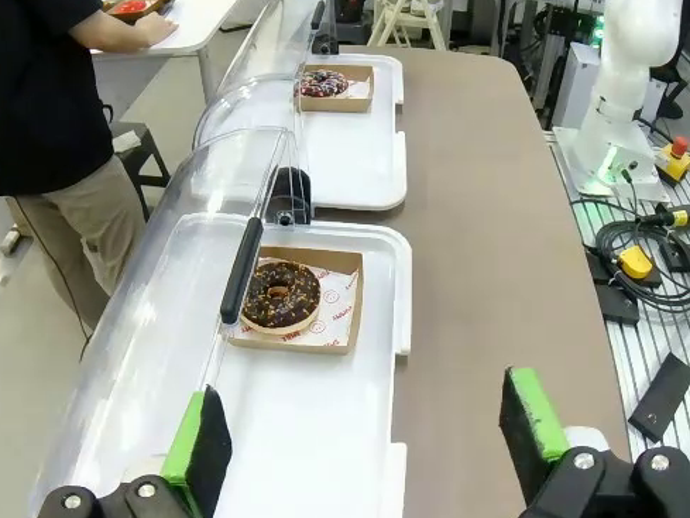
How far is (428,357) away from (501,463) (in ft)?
0.473

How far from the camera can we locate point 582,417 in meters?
0.507

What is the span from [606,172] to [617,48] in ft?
0.888

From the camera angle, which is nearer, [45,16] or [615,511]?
[615,511]

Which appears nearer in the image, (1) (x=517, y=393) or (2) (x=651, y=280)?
(1) (x=517, y=393)

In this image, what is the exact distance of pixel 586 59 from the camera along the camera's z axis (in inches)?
92.71

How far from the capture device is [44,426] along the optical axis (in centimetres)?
134.3

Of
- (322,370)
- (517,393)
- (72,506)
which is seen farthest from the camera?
(322,370)

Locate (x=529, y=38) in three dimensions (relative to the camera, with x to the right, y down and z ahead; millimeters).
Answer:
(1306, -1509, 3186)

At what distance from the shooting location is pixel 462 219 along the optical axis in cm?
74.2

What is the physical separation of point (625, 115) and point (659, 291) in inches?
14.38

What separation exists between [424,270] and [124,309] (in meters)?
0.371

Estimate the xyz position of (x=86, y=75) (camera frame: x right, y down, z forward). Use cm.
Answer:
(-49.8, -35.7, 86.4)

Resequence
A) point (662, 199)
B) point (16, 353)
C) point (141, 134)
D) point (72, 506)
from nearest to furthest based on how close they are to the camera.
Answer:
point (72, 506) < point (662, 199) < point (16, 353) < point (141, 134)

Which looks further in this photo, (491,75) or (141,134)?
(141,134)

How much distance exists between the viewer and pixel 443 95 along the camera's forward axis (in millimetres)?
1014

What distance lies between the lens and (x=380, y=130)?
2.872 feet

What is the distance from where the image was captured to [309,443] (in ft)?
1.504

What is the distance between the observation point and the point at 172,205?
0.676m

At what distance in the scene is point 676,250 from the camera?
0.892 meters

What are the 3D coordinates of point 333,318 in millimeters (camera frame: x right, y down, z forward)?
(-12, 66, 565)

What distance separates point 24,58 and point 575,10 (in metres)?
2.831

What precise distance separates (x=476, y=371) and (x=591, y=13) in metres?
3.163
